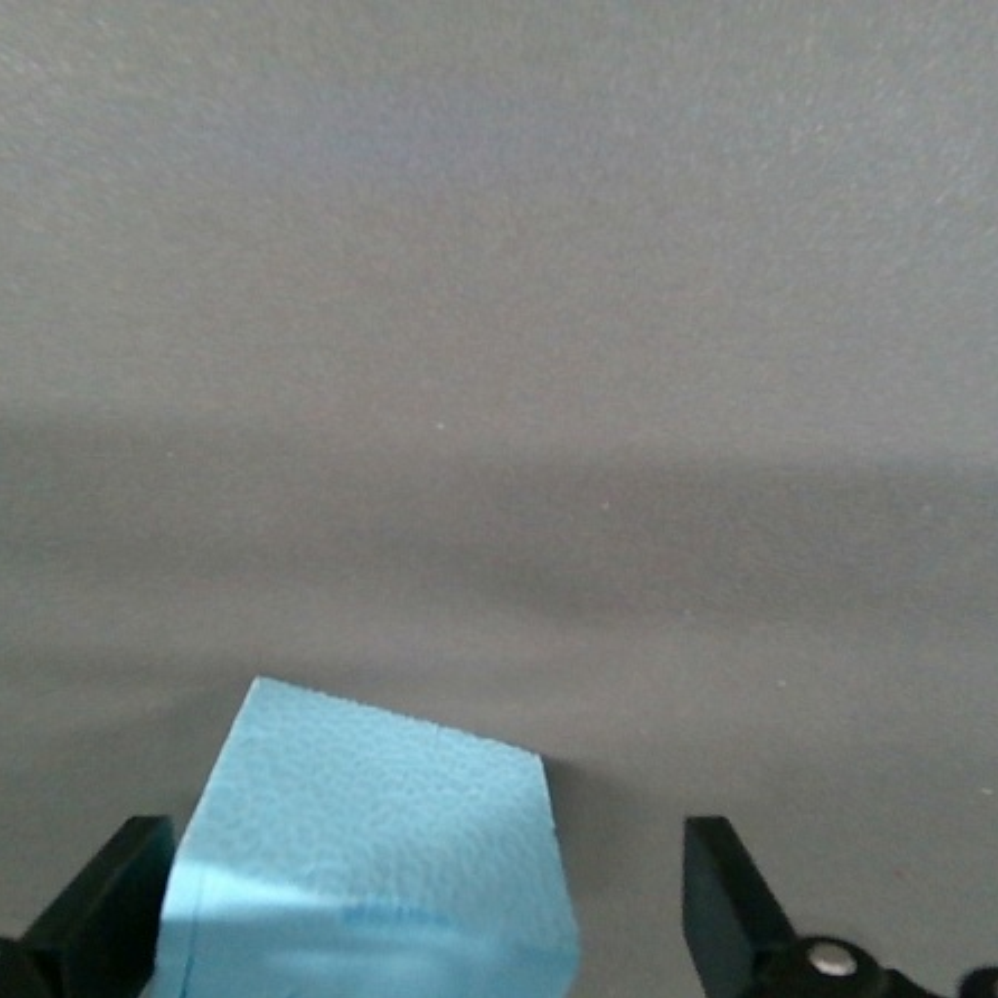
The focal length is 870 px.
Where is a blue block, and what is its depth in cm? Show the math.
Position in the image: (365, 916)
Edge pixels: (172, 870), (575, 963)
Span in the image = √((575 - 172)² + (963 - 870)²) = 414 px
True span ≈ 6.0 cm
Distance = focal length × true span / span in the image = 870 × 6.0 / 414 = 12.6 cm
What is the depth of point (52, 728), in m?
0.169
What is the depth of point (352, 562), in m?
0.164
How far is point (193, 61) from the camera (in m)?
0.139
